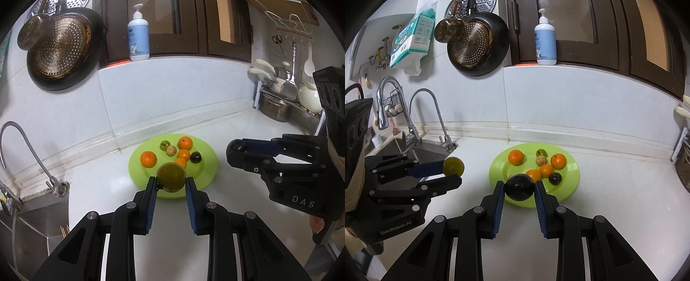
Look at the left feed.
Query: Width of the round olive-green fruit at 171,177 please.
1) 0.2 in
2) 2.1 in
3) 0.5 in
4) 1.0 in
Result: 4
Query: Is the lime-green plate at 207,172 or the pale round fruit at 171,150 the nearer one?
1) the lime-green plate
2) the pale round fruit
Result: 1
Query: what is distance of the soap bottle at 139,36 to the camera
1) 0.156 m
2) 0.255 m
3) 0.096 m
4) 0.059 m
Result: 2
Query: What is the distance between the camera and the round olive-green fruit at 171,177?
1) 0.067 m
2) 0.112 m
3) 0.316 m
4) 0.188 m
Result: 2
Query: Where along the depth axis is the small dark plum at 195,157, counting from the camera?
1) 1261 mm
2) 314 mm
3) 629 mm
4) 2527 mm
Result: 2
